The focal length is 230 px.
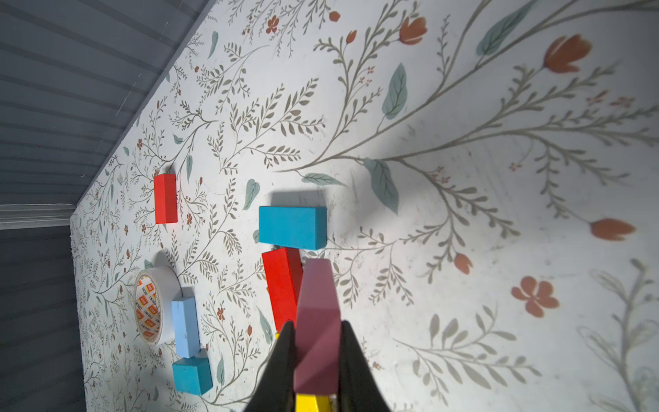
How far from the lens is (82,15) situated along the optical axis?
0.887ft

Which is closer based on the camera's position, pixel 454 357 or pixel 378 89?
pixel 454 357

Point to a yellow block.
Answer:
[312,404]

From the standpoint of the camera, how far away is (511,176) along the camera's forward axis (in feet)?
0.38

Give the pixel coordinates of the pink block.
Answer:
[315, 303]

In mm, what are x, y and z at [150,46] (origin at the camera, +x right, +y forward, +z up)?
(-239, 326, 205)

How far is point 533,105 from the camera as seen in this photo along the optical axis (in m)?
0.11

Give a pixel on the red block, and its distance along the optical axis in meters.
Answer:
[279, 285], 0.186 meters

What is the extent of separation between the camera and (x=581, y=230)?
0.10m

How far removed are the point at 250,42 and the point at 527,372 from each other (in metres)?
0.30

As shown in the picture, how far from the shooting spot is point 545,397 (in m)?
0.11

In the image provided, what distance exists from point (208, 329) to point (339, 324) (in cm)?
25.5

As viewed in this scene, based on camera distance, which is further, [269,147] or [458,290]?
[269,147]

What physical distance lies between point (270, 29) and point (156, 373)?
45.6 centimetres

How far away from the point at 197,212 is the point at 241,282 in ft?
0.34

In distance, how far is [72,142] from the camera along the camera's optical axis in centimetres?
45.0

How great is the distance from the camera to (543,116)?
11.0 cm

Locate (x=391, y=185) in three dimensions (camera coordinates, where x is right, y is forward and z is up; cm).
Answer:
(4.7, 15.0, 1.0)

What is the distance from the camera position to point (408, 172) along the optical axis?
0.14 m

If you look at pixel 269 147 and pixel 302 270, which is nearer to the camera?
pixel 302 270
